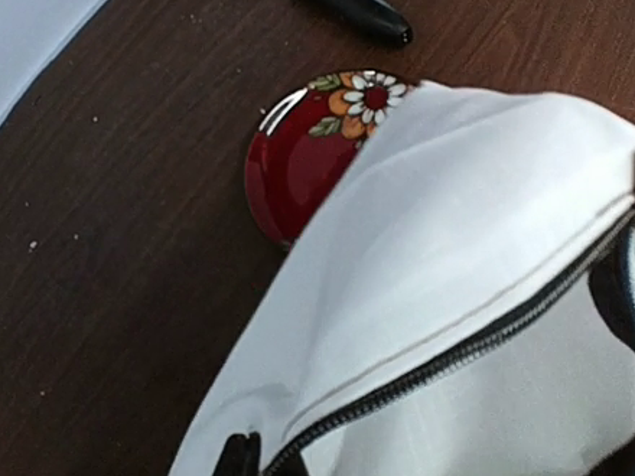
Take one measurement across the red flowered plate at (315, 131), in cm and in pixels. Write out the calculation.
Actual size ≈ 14.0 cm
Edges: (252, 214), (362, 70)
Apparent size = √((362 − 252)² + (214 − 70)²) = 181 px
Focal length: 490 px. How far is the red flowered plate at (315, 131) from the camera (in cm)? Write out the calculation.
Distance from the camera = focal length × actual size ÷ apparent size = 490 × 14.0 ÷ 181 = 37.9 cm
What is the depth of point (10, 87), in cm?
53.4
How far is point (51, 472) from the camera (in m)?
0.34
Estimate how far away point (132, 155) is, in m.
0.43
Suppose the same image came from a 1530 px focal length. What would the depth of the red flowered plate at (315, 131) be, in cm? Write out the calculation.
Distance from the camera = focal length × actual size ÷ apparent size = 1530 × 14.0 ÷ 181 = 118.3 cm
